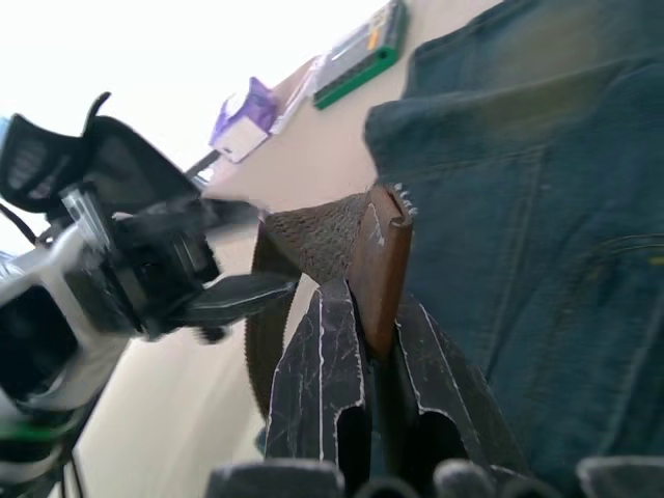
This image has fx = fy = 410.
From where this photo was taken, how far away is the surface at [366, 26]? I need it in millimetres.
553 millimetres
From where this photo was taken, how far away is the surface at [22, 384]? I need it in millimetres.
155 millimetres
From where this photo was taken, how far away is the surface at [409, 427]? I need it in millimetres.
60 millimetres
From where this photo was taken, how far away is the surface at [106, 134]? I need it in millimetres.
909 millimetres
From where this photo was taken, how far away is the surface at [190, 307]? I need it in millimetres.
187 millimetres
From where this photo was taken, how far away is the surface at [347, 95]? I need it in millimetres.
539 millimetres
